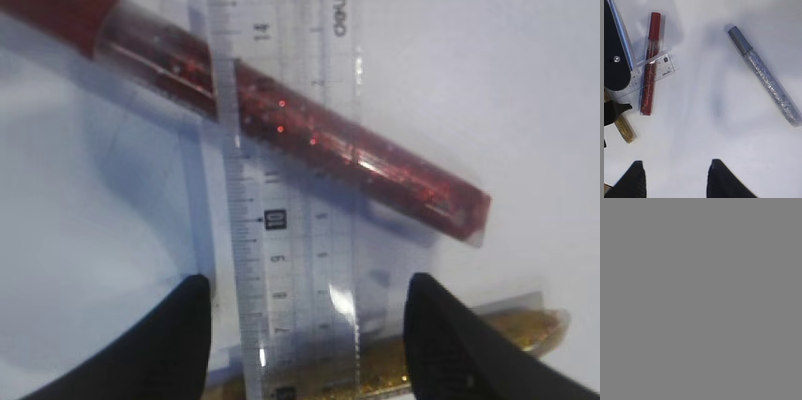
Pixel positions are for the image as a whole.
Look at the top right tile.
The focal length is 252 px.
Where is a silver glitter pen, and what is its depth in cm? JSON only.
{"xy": [766, 77], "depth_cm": 27.8}
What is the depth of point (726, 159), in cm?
31.5
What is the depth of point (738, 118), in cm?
30.4
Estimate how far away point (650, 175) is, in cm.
35.4
